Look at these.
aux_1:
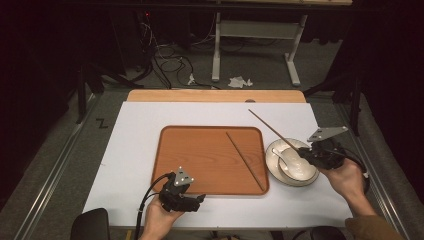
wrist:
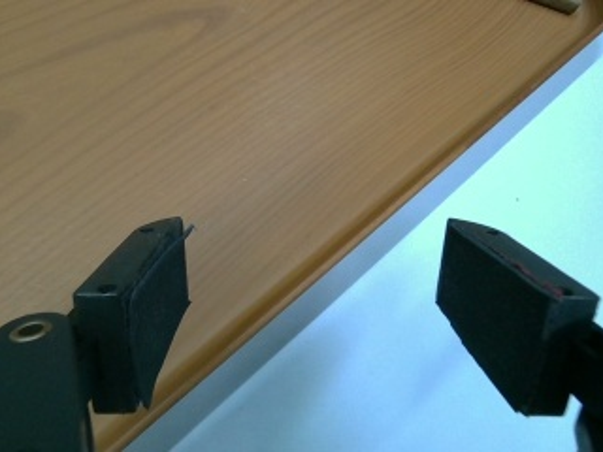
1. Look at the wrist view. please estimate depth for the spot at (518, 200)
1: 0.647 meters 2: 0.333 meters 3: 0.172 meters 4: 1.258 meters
3
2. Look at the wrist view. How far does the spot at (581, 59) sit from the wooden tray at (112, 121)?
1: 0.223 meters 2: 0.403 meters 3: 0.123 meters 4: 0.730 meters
1
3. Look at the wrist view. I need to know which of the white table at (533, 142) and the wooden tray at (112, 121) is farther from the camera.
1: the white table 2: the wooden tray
1
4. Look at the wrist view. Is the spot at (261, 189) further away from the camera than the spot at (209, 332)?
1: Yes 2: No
1
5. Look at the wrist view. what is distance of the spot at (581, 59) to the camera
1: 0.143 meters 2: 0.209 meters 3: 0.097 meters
2
